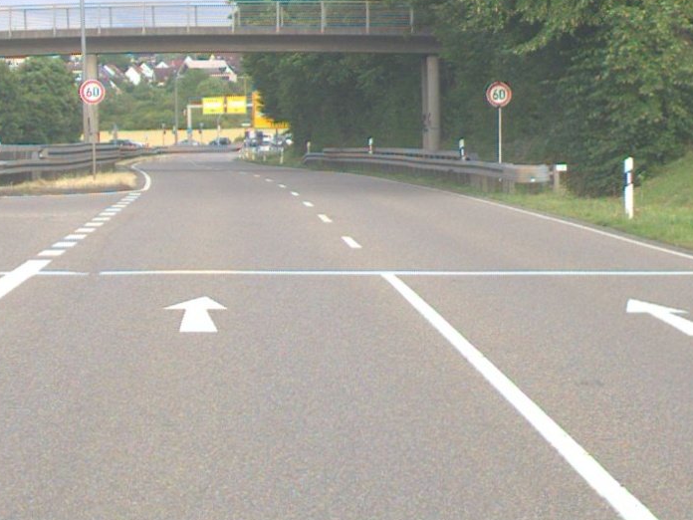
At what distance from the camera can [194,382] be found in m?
19.4

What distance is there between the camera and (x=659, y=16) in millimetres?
75256

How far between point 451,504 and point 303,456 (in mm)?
1812

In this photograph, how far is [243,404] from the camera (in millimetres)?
17960

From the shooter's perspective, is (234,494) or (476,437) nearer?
(234,494)

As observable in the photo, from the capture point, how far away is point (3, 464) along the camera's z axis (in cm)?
1496

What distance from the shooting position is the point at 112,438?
1606cm

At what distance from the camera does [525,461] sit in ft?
50.1

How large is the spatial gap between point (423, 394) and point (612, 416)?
142 cm

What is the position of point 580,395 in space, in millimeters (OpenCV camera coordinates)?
(1295, 746, 18910)

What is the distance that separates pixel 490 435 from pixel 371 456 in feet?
4.10

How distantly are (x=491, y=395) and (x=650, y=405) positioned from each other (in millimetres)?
1028

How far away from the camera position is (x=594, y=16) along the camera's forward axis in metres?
76.3

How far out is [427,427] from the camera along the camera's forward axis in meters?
16.9

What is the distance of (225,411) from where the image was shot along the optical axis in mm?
17682

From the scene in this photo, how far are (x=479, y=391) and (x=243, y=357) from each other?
287 centimetres

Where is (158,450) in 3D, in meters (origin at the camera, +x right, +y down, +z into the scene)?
(-0.85, 0.86, 15.54)

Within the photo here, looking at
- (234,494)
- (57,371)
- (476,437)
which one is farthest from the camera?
(57,371)

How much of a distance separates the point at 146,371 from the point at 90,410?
247 cm

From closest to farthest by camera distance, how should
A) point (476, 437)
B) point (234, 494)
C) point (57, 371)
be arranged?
point (234, 494), point (476, 437), point (57, 371)

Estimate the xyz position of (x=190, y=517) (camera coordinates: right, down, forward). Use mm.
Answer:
(-592, 970, 12944)

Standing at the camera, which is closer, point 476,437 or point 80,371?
point 476,437
